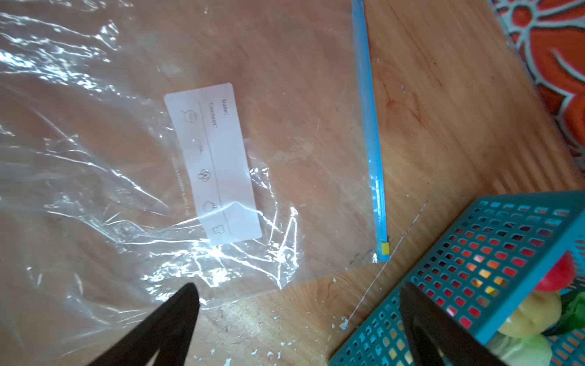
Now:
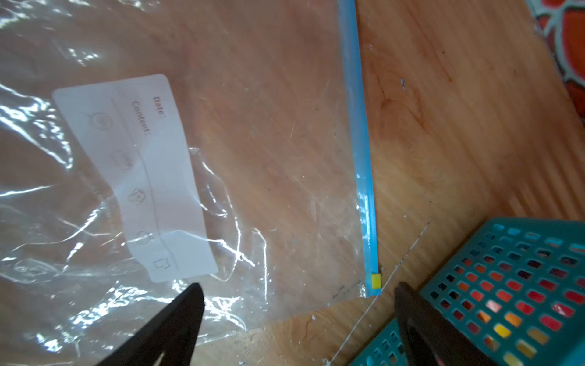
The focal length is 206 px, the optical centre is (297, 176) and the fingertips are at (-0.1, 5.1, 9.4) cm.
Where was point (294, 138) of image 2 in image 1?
[319, 131]
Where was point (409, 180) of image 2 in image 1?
[410, 165]
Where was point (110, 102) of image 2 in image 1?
[197, 103]
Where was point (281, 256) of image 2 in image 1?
[309, 227]
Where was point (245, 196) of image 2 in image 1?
[282, 177]
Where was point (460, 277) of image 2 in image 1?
[454, 243]
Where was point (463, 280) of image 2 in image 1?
[456, 245]
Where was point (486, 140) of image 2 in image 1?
[472, 133]
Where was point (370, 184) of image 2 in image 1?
[379, 168]
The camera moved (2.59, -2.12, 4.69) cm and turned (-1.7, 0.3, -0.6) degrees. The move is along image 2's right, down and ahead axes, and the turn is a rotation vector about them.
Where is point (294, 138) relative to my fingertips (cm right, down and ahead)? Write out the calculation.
Same point in image 1: (319, 131)
Lens distortion: small
With the camera's turn undone = (319, 131) rotated by (1.7, -0.3, 0.6) degrees = (319, 125)
Disparity in x = 319 - 294 = 25 px
Pixels from centre = 319 - 297 = 22 px
Depth = (focal length × move right - pixels from centre × move ahead) / disparity = (206 × 2.59 - 22 × 4.69) / 25 = (533.54 - 103.18) / 25 = 430.36 / 25 = 17.2 cm
Right of the camera ≈ -0.2 cm
Down from the camera ≈ -2.9 cm
Offset = (right, down, depth) - fingertips = (-0.2, -2.9, 17.2) - (-0.1, 5.1, 9.4) = (-0.1, -8.0, 7.8) cm
Between the fingers? no
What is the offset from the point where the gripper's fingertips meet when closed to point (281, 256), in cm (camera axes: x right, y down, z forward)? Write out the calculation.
Same point in image 1: (309, 227)
Lens distortion: small
With the camera's turn undone = (309, 227) rotated by (1.7, -0.3, 0.6) degrees = (307, 221)
Disparity in y = 221 - 256 = -35 px
Pixels from centre = 221 - 176 = 45 px
Depth = (focal length × move down - pixels from centre × move ahead) / disparity = (206 × (-2.12) - 45 × 4.69) / (-35) = (-436.72 - 211.05) / (-35) = -647.77 / (-35) = 18.5 cm
Right of the camera ≈ -1.4 cm
Down from the camera ≈ 6.8 cm
Offset = (right, down, depth) - fingertips = (-1.4, 6.8, 18.5) - (-0.1, 5.1, 9.4) = (-1.3, 1.7, 9.1) cm
Between the fingers? no
